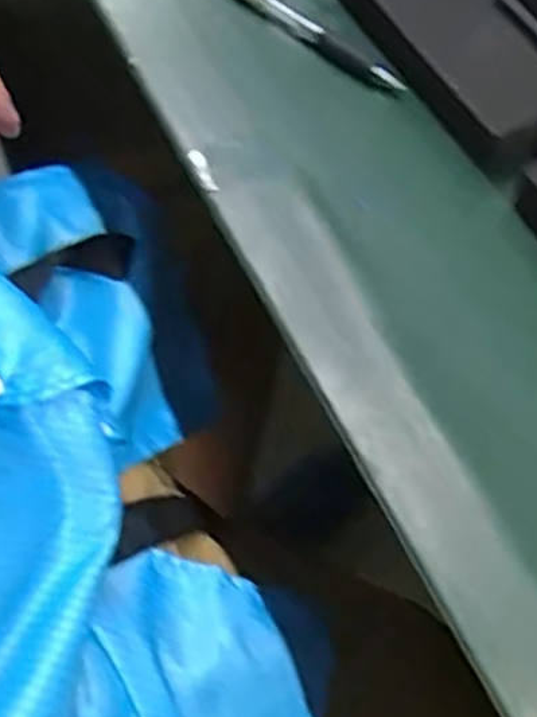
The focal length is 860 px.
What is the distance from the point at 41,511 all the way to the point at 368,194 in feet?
0.736

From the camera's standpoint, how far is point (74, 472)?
1.444 feet

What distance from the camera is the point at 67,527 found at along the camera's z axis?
440 mm

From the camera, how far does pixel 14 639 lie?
423mm

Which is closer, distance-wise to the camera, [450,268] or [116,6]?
[450,268]

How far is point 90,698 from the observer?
0.451m

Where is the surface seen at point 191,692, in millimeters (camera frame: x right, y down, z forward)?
(-42, 185, 484)

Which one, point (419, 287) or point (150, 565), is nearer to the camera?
point (419, 287)

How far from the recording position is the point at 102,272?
1.920ft

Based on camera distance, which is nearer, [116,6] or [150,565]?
[116,6]

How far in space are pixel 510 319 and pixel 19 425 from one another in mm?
237

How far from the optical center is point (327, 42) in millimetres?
437

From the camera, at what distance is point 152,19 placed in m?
0.454

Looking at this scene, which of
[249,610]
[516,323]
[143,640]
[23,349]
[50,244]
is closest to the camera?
[516,323]

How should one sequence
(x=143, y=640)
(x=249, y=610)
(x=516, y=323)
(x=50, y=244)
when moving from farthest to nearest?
1. (x=50, y=244)
2. (x=249, y=610)
3. (x=143, y=640)
4. (x=516, y=323)

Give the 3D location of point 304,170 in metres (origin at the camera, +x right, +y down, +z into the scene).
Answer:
(0.017, -0.090, 0.407)

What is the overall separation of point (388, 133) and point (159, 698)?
0.323m

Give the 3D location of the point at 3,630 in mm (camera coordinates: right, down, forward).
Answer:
(-127, 130, 421)

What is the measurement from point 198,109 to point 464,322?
0.170 metres

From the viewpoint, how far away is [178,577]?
0.519 metres

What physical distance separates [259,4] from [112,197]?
0.691ft

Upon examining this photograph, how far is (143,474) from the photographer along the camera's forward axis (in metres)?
0.551

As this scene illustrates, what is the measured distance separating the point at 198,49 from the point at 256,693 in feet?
1.185
